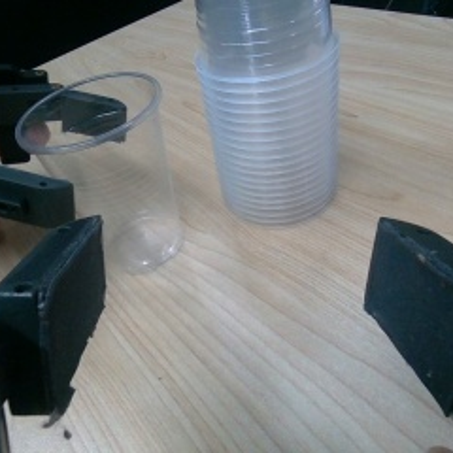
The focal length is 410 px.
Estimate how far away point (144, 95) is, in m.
0.210
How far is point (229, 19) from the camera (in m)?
0.171
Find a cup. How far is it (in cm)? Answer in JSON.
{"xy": [102, 155], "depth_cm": 18.2}
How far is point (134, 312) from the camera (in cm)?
21.5
